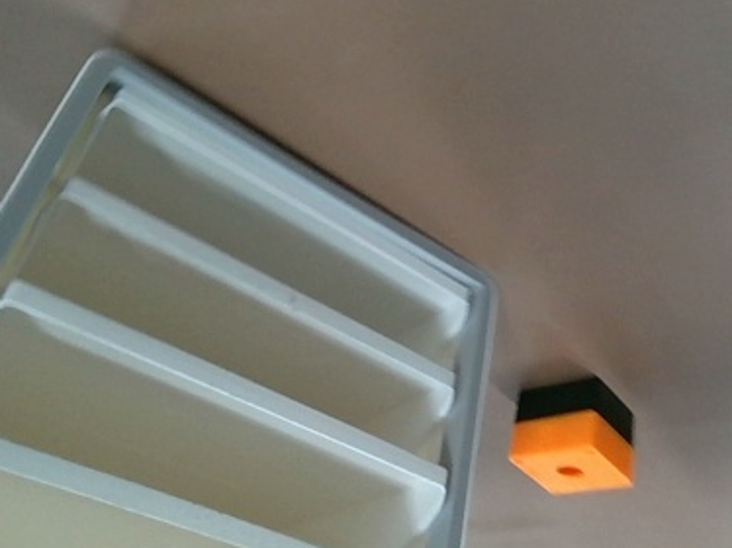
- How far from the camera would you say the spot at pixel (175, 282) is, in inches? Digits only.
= 16.8
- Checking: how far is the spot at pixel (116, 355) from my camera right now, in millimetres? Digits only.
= 372
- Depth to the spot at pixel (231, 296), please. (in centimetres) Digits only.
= 43.8
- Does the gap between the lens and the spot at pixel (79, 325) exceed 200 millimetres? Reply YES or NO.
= YES
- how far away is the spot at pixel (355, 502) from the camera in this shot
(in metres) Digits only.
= 0.424
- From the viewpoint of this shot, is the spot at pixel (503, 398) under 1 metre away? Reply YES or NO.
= YES
